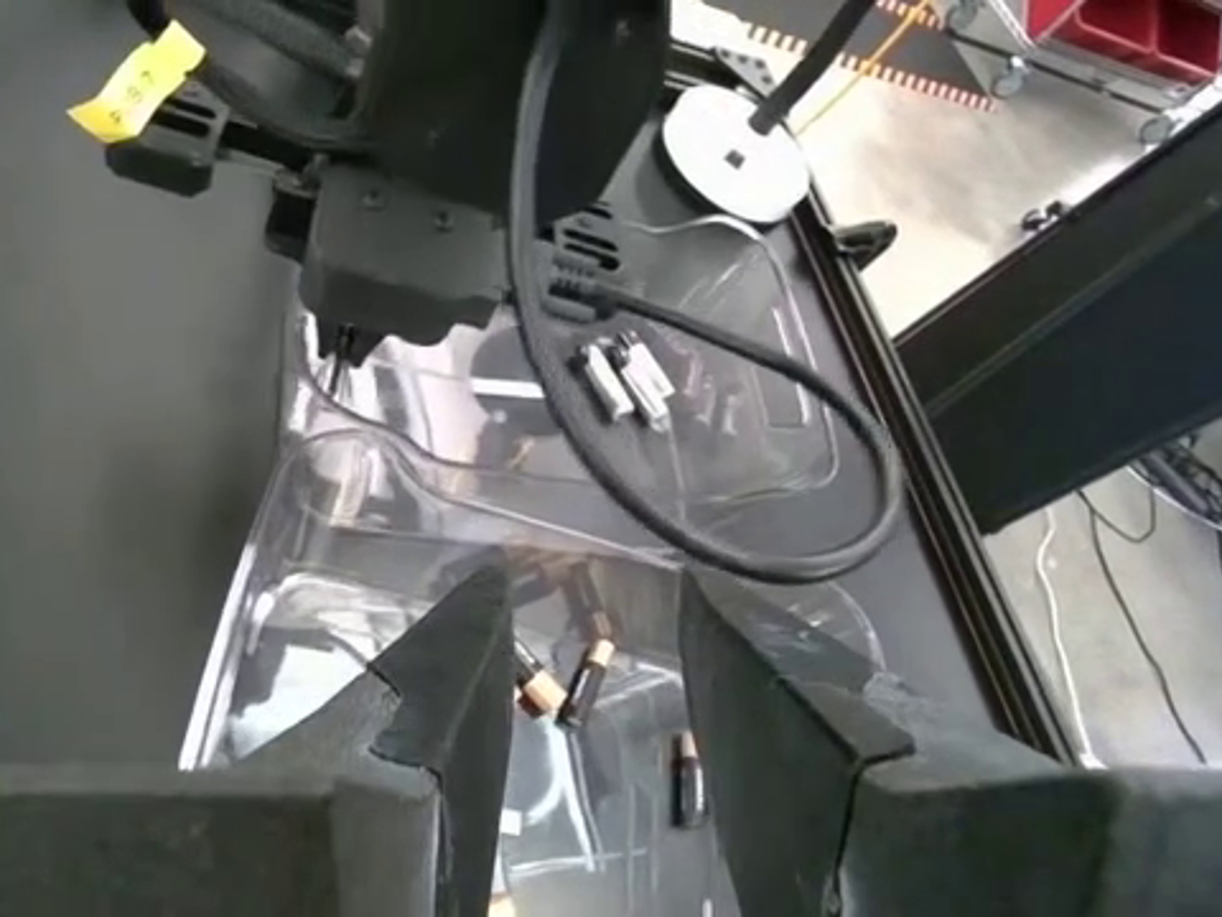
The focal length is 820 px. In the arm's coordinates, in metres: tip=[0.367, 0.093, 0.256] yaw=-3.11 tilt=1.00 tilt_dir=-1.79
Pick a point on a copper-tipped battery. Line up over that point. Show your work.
Copper-tipped battery: pixel (594, 661)
Going straight down, the gripper lands at: (290, 866)
Offset right in the image ≈ 0.121 m
Offset up in the image ≈ 0.090 m
Image right, in the arm's axes = (cos(yaw), sin(yaw)) = (cos(-3.11), sin(-3.11)) = (-1.000, -0.032)
Image up, in the arm's axes = (-sin(yaw), cos(yaw)) = (0.032, -1.000)
Move = offset right × image right + offset up × image up = 0.121 × (-1.000, -0.032) + 0.090 × (0.032, -1.000) = (-0.118, -0.094) m
Goal = tip + move = (0.367, 0.093) + (-0.118, -0.094) = (0.249, -0.001) m
Distance to move = √((-0.118)² + (-0.094)²) = 0.151 m
Lined up to begin with (within 0.02 m)? 0.151 ≥ 0.02, so no
